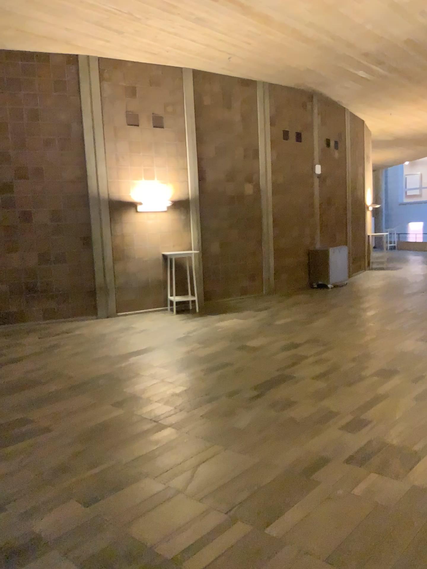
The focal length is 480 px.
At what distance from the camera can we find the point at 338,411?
3.94m

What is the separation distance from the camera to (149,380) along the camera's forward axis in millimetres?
4973

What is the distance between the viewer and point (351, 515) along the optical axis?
2543mm

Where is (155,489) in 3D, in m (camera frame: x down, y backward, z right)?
(1.28, -2.88, -0.35)

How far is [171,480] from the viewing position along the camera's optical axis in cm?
298

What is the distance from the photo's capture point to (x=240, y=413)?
3.98 m

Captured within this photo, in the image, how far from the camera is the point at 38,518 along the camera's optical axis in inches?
104

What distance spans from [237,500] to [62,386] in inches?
109

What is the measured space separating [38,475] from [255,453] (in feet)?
4.77

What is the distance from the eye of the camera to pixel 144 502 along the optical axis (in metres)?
2.75

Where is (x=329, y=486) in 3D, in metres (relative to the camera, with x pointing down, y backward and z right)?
(1.24, -2.83, 0.69)

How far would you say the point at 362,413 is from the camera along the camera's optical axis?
152 inches

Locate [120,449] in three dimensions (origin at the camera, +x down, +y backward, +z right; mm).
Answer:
(1240, -3449, -671)

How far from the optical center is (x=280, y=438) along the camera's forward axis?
350 centimetres
